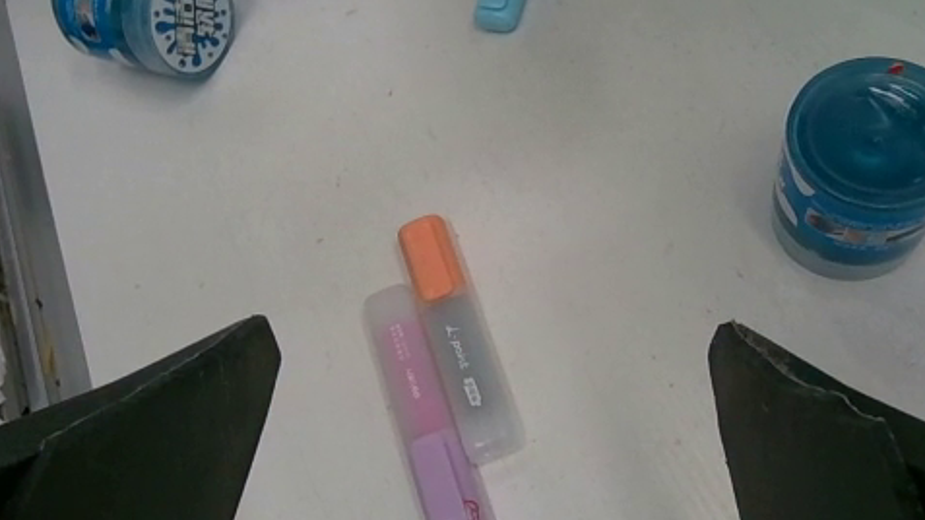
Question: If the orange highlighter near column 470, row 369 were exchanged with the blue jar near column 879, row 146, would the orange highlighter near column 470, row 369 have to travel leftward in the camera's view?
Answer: No.

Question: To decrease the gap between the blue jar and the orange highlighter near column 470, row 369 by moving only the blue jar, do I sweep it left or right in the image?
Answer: Left.

